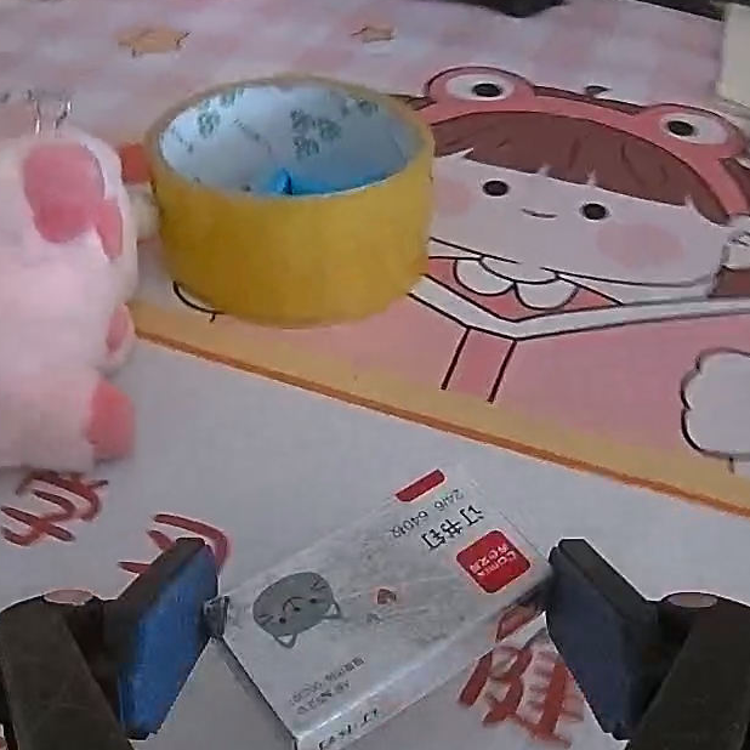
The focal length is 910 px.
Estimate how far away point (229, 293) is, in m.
0.263
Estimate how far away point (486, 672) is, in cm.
18.1
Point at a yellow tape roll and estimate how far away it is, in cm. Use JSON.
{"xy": [257, 256], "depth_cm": 25.1}
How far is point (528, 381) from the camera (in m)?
0.247
